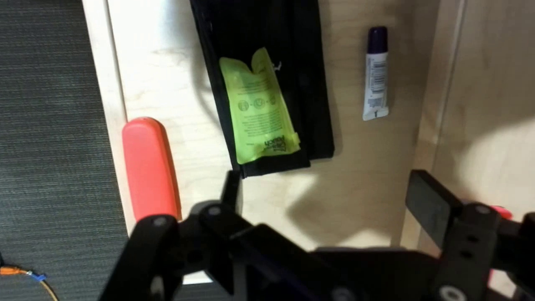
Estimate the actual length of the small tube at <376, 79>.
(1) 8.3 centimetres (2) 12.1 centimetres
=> 1
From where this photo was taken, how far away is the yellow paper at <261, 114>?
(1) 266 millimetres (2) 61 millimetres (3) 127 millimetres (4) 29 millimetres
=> 1
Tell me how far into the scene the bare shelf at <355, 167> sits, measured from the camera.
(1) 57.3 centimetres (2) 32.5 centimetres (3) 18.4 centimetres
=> 2
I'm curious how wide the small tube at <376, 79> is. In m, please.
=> 0.019 metres
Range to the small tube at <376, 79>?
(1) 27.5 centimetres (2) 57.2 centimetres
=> 1
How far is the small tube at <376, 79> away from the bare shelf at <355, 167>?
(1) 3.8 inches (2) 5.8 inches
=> 1
